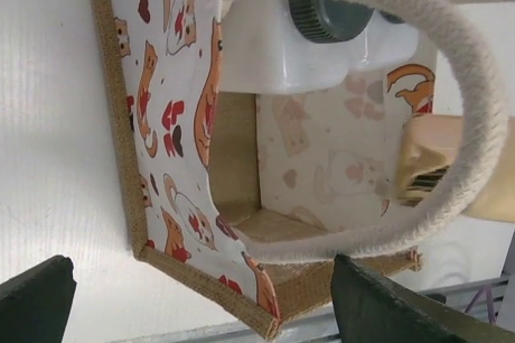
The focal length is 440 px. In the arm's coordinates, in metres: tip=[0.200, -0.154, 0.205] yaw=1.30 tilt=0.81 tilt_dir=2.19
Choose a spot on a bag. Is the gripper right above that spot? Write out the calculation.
Bag: at (168, 138)
Going straight down, the gripper lands at: (57, 173)
Gap right in the image: about 0.035 m
Gap up in the image: about 0.031 m
Image right, in the arm's axes = (cos(yaw), sin(yaw)) = (cos(1.30), sin(1.30)) = (0.267, 0.964)
Image up, in the arm's axes = (-sin(yaw), cos(yaw)) = (-0.964, 0.267)
Move = gap right * image right + gap up * image up = 0.035 * (0.267, 0.964) + 0.031 * (-0.964, 0.267) = (-0.021, 0.042) m
New position = tip + move = (0.200, -0.154) + (-0.021, 0.042) = (0.179, -0.112) m
Length of the move = sqrt((-0.021)^2 + 0.042^2) = 0.047 m
Lined up (within 0.02 m)? 0.047 >= 0.02, so no
